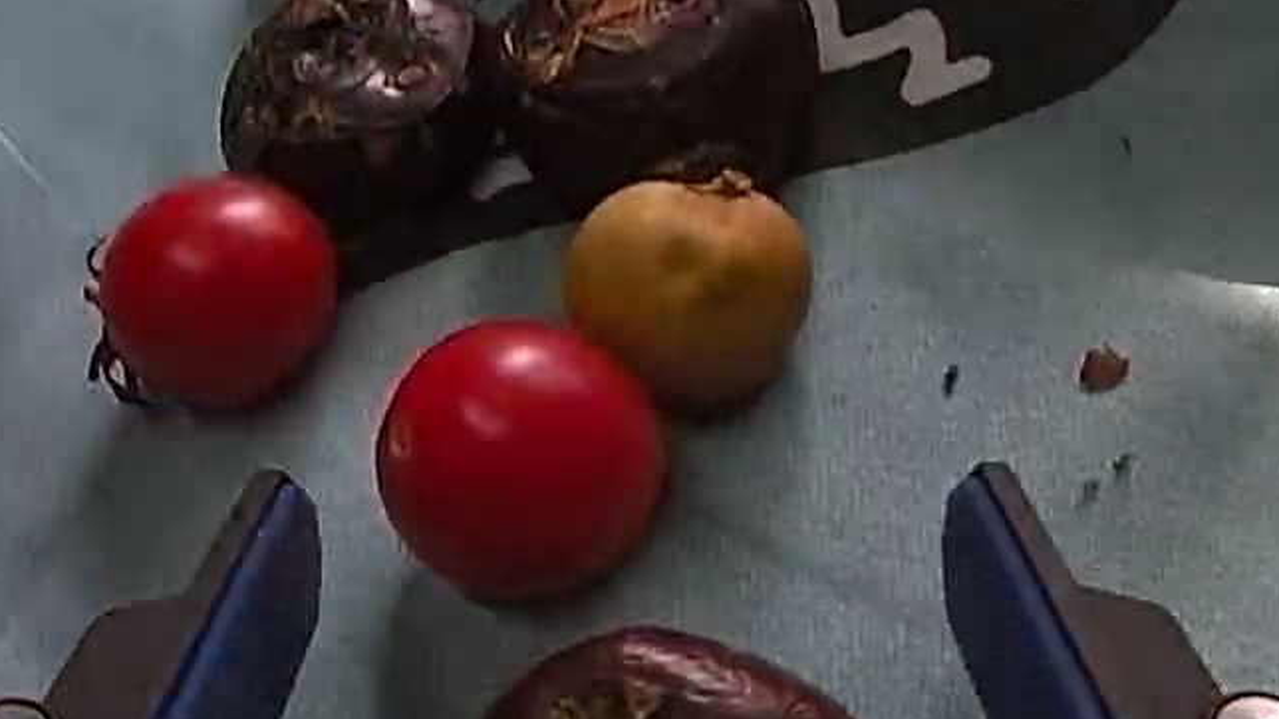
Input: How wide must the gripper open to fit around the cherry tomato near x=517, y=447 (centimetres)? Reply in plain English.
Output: It's about 3.0 cm across.
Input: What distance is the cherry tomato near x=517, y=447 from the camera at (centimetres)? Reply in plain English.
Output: Looks like 12.1 cm.
